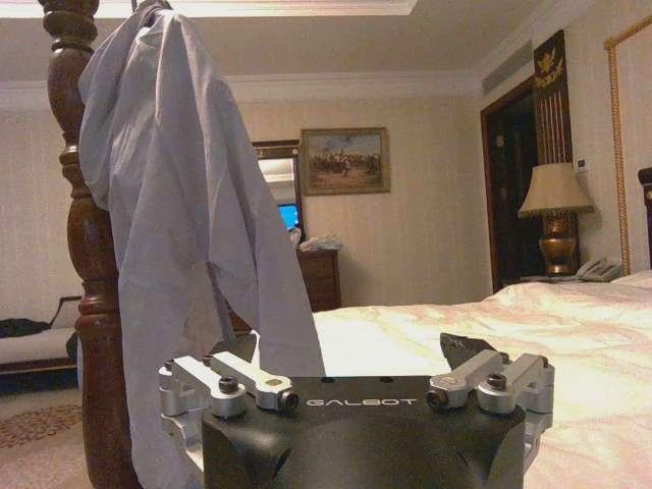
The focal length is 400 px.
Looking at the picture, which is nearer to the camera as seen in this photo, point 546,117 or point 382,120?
point 546,117

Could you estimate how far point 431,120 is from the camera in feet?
12.87

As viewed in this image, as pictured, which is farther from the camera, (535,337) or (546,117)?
(546,117)

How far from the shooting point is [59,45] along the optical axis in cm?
60.6

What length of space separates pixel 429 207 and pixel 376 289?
958mm

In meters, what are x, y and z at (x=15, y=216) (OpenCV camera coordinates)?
(-2.730, -0.286, 3.481)

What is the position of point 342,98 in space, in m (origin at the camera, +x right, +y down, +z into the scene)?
(0.143, -1.440, 3.822)

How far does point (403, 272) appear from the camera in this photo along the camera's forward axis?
388.4cm

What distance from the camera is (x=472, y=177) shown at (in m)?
3.97

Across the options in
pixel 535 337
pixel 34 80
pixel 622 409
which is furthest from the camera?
pixel 34 80

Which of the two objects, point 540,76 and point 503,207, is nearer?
point 540,76

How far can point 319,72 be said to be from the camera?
12.253 ft

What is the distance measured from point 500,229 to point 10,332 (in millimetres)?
4353

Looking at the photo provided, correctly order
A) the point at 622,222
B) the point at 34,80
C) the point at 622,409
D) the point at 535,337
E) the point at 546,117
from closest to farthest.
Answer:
the point at 622,409 < the point at 535,337 < the point at 622,222 < the point at 546,117 < the point at 34,80

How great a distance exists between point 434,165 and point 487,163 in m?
0.50

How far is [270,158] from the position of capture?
3.69m

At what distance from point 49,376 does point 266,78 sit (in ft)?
10.51

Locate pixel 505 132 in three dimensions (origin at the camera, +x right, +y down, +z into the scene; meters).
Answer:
(1.698, -1.110, 3.812)

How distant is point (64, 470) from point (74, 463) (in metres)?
0.06

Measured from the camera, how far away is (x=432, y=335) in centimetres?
122.7

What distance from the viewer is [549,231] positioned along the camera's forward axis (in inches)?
103.97

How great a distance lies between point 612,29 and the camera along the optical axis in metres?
2.37

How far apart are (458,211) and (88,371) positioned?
376.5 centimetres
